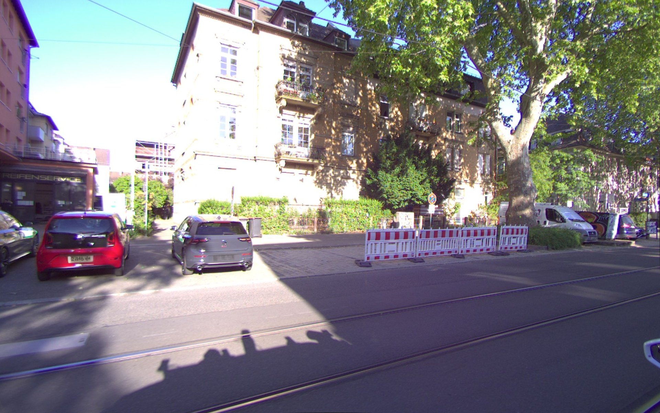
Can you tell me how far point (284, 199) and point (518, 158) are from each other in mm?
12952

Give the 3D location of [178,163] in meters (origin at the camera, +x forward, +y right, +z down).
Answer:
(28.29, -12.90, -3.63)

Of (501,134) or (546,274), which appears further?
(501,134)

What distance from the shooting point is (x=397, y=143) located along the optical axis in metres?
25.1

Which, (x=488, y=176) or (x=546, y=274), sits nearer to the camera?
(x=546, y=274)

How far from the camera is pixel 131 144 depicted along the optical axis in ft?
160

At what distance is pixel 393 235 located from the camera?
36.5ft

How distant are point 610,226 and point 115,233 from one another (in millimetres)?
25125

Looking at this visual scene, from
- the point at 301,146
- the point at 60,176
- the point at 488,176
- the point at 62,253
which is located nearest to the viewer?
the point at 62,253

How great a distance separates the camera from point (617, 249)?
16371 mm

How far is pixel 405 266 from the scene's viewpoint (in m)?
10.3

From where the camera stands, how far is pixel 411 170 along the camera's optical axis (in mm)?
23269

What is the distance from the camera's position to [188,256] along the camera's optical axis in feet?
27.1

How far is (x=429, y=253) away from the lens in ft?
39.9

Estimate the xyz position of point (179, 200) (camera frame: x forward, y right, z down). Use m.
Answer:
(27.23, -12.34, -0.65)

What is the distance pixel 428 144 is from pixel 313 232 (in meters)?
11.3

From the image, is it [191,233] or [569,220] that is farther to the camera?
[569,220]

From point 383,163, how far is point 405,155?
5.15ft

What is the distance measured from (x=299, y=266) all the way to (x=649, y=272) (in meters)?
9.74

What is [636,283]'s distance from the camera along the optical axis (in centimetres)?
766

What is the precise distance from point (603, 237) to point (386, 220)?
12867 mm

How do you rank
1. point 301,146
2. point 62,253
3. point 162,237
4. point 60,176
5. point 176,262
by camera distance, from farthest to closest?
point 60,176 > point 301,146 > point 162,237 > point 176,262 > point 62,253

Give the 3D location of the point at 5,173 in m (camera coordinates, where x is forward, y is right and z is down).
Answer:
(24.26, -23.46, -2.43)
